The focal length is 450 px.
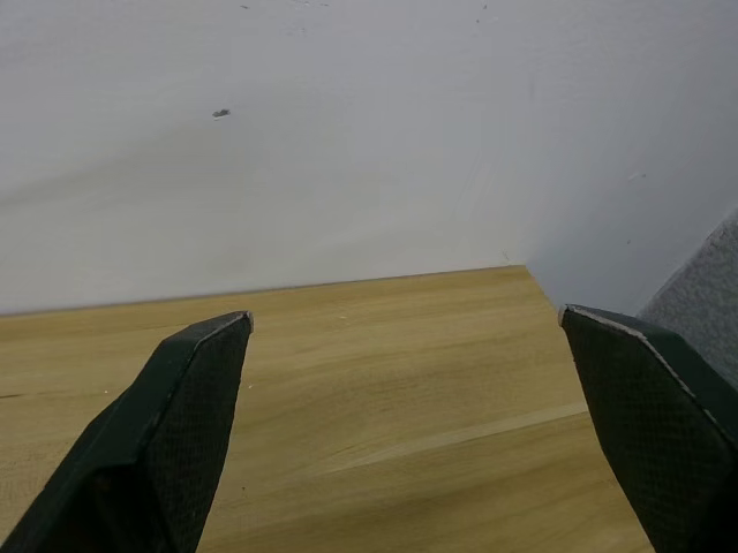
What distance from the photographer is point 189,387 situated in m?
0.070

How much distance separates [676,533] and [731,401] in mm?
22

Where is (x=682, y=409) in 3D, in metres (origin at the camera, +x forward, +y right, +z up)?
(0.065, 0.046, -0.019)

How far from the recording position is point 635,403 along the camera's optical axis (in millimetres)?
76

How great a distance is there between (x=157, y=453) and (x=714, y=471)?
2.96 inches

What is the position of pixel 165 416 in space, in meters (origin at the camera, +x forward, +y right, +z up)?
(0.063, -0.029, -0.019)

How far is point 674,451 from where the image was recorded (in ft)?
0.223

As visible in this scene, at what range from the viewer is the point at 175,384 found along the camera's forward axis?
6.7 cm

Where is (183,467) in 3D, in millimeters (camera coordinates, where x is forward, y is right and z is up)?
(68, -28, -28)

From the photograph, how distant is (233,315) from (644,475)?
8.4 centimetres

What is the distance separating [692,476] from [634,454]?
0.042 ft

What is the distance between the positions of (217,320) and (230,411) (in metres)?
0.019

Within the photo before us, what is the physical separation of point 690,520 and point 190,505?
0.074 m

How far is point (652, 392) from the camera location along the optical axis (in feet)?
0.235

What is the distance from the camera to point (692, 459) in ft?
0.211

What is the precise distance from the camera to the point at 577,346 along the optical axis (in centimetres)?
9.6

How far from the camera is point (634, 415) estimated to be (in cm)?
7.7

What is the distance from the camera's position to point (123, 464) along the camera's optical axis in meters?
0.056
